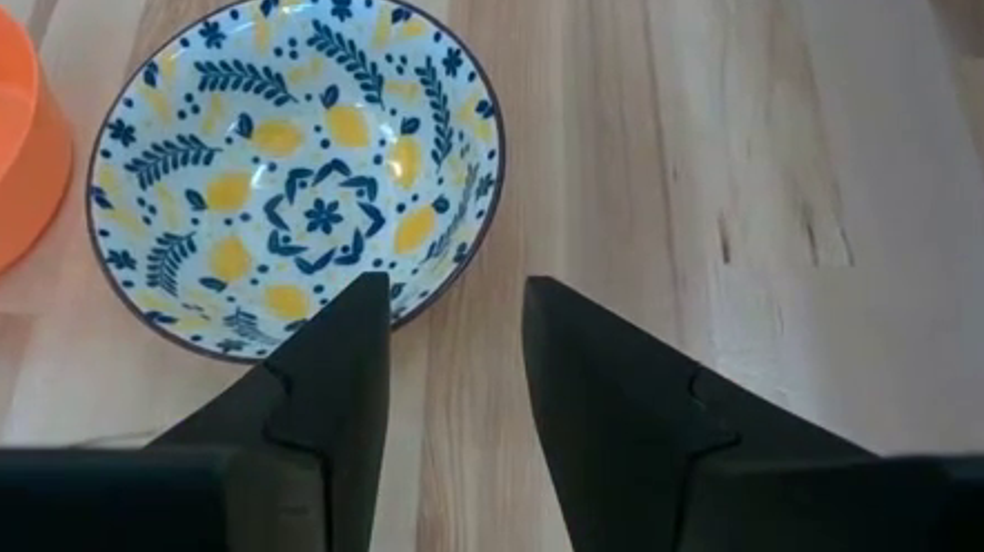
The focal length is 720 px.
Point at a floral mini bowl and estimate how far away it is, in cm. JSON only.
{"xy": [299, 172], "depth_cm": 25.4}
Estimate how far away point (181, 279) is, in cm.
21.8
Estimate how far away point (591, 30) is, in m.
0.28
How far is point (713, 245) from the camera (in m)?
0.23
